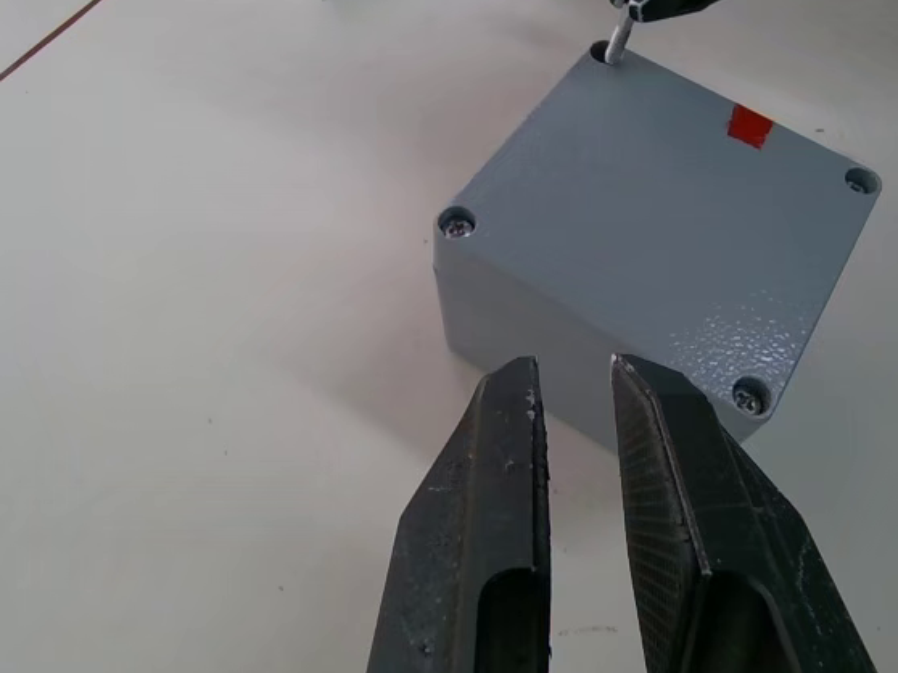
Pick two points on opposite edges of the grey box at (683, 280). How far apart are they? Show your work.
Real size ≈ 7.4 cm
Edges: (473, 177), (805, 340)
Size in pixels = √((805 - 473)² + (340 - 177)²) = 370 px
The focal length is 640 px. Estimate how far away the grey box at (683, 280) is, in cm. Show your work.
Distance = focal length × real size / size in pixels = 640 × 7.4 / 370 = 12.8 cm
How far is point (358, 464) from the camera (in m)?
0.16
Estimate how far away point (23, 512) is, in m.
0.15
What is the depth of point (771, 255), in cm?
12.9
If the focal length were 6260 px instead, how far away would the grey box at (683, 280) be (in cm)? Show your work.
Distance = focal length × real size / size in pixels = 6260 × 7.4 / 370 = 125.2 cm
